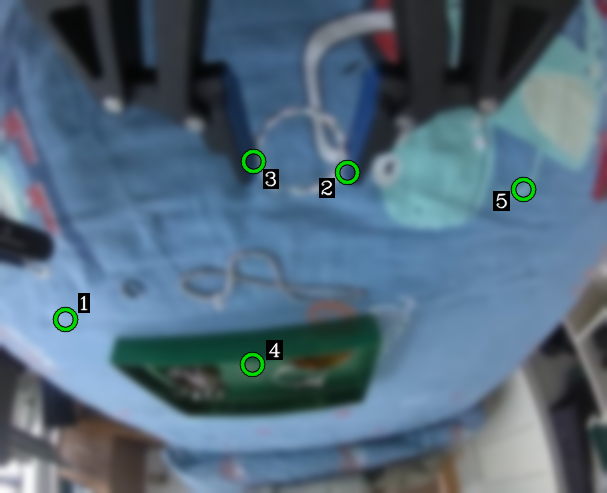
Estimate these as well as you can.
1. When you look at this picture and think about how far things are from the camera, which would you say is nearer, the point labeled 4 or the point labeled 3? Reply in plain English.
In the depth comparison of the point labeled 4 and the point labeled 3, the closer one is the point labeled 3.
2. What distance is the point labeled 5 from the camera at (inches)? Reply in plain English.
The range from the camera to the point labeled 5 is 8 inches.
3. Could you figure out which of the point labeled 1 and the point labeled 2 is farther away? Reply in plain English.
Of the point labeled 1 and the point labeled 2, the one sitting further away is the point labeled 1.
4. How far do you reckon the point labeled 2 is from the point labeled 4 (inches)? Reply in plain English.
The point labeled 4 lies at a distance from the point labeled 2 of about 11 inches.
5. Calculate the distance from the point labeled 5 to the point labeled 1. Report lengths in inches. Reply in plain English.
Between the point labeled 5 and the point labeled 1, the distance is 20 inches.
